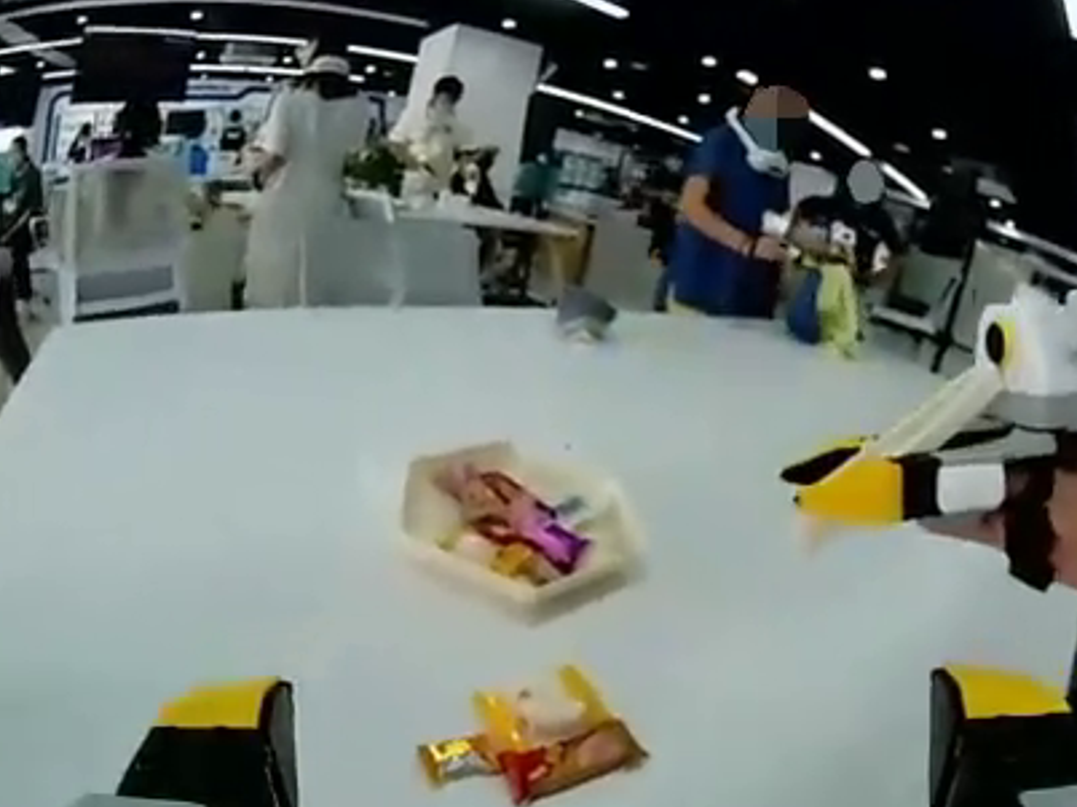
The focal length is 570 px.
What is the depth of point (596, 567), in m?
0.46
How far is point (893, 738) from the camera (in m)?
0.33
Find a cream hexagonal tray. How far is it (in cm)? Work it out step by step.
Location: (606, 569)
Opposite edges: (406, 491), (638, 565)
Size in pixels = √((638 − 406)² + (565 − 491)²) = 244 px
Actual size ≈ 21.2 cm
Distance from the camera = focal length × actual size ÷ size in pixels = 570 × 21.2 ÷ 244 = 49.5 cm
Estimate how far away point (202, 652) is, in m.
0.27
